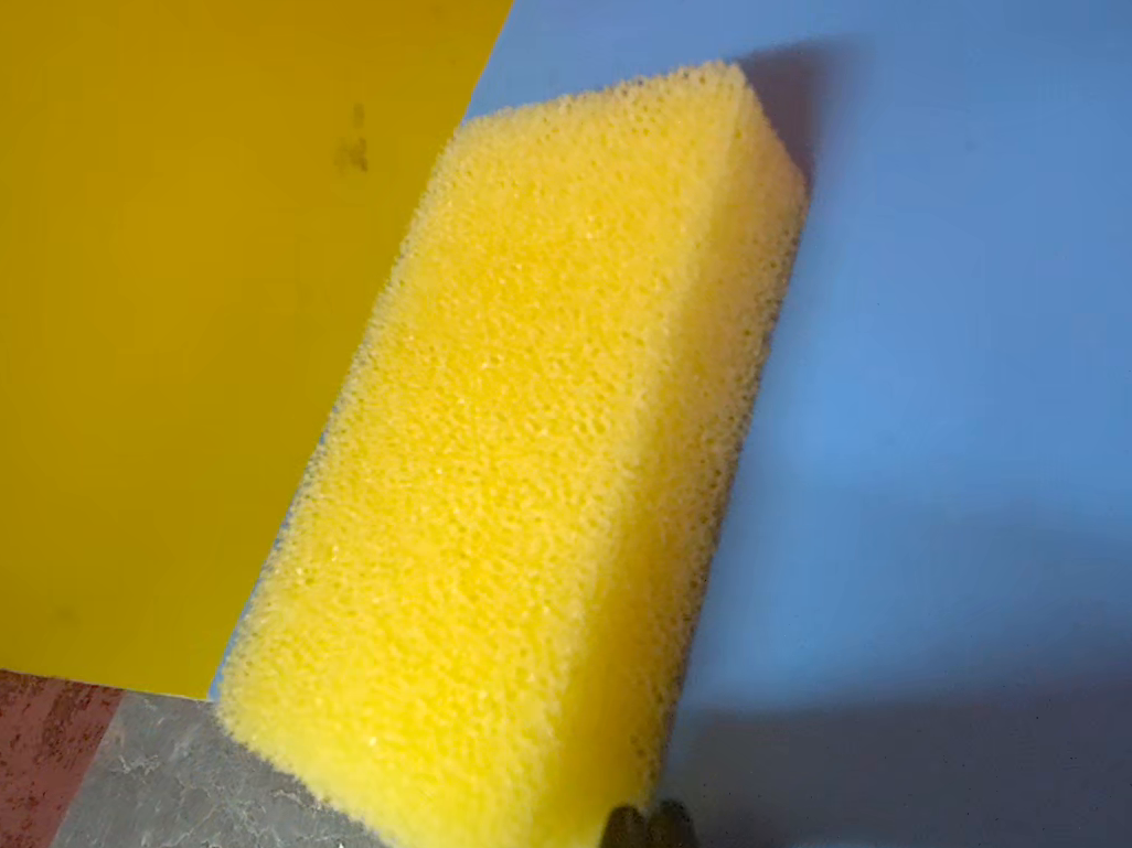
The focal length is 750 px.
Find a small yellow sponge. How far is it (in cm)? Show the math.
Pixel: (452, 668)
Opposite edges: (387, 842), (721, 64)
Span in pixels = sqrt((721 - 387)^2 + (842 - 64)^2) = 847 px
Real span ≈ 11.7 cm
Distance from the camera = focal length * real span / span in pixels = 750 * 11.7 / 847 = 10.4 cm
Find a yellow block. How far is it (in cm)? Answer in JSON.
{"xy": [33, 66], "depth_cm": 13.4}
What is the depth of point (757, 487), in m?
0.117
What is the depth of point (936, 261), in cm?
11.6
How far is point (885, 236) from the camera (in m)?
0.122
